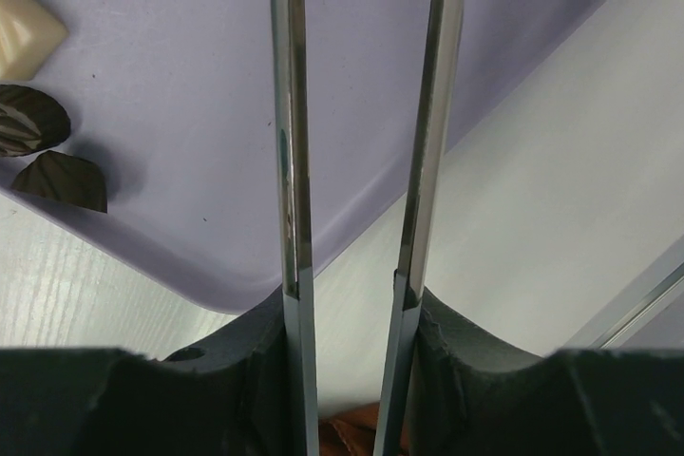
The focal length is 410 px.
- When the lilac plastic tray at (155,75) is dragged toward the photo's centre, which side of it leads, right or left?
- Right
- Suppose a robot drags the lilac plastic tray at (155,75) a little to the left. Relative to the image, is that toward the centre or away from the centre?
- Away from the centre
